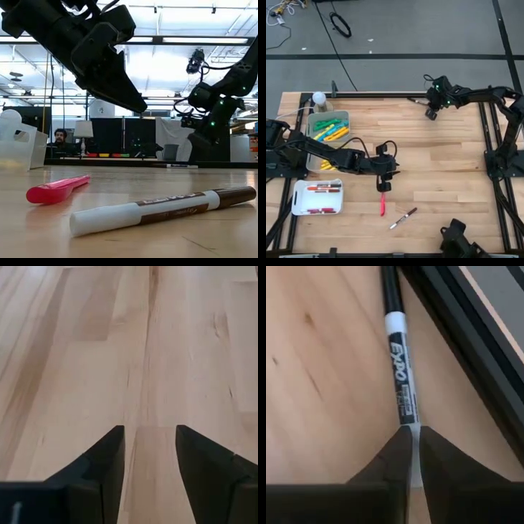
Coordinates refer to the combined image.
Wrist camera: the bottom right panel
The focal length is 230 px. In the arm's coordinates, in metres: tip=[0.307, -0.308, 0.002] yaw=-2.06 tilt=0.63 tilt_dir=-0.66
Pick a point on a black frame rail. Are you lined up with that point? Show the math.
Black frame rail: pixel (490, 380)
Where the gripper would land, going straight down: (411, 438)
Offset right in the picture ≈ 0.040 m
Offset up in the picture ≈ 0.029 m
Picture right, in the arm's axes = (cos(yaw), sin(yaw)) = (cos(-2.06), sin(-2.06)) = (-0.470, -0.883)
Picture up, in the arm's axes = (-sin(yaw), cos(yaw)) = (0.883, -0.470)
Move = offset right × picture right + offset up × picture up = 0.040 × (-0.470, -0.883) + 0.029 × (0.883, -0.470) = (0.007, -0.049) m
Goal = tip + move = (0.307, -0.308) + (0.007, -0.049) = (0.314, -0.357) m
Distance to move = √(0.007² + (-0.049)²) = 0.049 m
Lined up (within 0.02 m)? 0.049 ≥ 0.02, so no
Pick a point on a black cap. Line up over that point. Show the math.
Black cap: pixel (392, 291)
Where the gripper would land, going straight down: (411, 438)
Offset right in the picture ≈ -0.011 m
Offset up in the picture ≈ 0.082 m
Picture right, in the arm's axes = (cos(yaw), sin(yaw)) = (cos(-2.06), sin(-2.06)) = (-0.470, -0.883)
Picture up, in the arm's axes = (-sin(yaw), cos(yaw)) = (0.883, -0.470)
Move = offset right × picture right + offset up × picture up = -0.011 × (-0.470, -0.883) + 0.082 × (0.883, -0.470) = (0.078, -0.029) m
Goal = tip + move = (0.307, -0.308) + (0.078, -0.029) = (0.385, -0.337) m
Distance to move = √(0.078² + (-0.029)²) = 0.083 m
Lined up already (within 0.02 m)? 0.083 ≥ 0.02, so no
